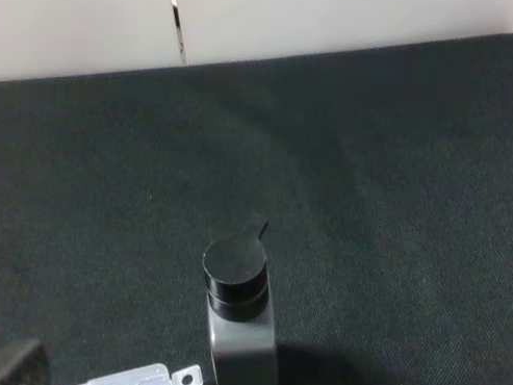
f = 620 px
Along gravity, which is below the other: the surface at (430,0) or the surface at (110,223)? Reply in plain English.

The surface at (110,223) is lower.

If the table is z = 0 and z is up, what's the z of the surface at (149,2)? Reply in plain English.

It's 68 mm up.

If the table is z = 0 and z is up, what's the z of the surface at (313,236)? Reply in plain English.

Its height is 0 mm.

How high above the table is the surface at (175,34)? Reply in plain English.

It's 32 mm up.

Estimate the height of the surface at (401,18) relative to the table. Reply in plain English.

Its height is 24 mm.

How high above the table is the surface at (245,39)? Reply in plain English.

It's 19 mm up.

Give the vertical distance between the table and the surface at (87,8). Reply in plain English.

It's 68 mm up.

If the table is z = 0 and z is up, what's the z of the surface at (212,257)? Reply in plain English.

Its height is 134 mm.

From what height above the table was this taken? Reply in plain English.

It's 367 mm up.

